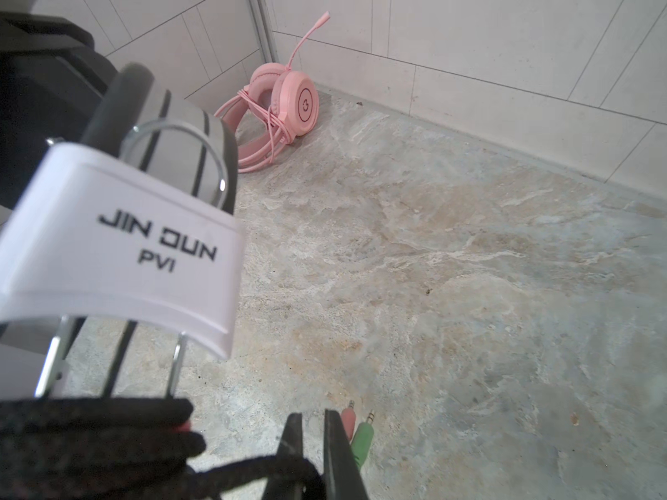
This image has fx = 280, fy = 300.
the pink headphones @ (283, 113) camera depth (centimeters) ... 50.9
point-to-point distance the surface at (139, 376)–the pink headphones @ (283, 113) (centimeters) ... 44.8
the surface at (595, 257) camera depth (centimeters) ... 37.4
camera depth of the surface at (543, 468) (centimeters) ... 26.4
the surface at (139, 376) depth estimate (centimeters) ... 34.7
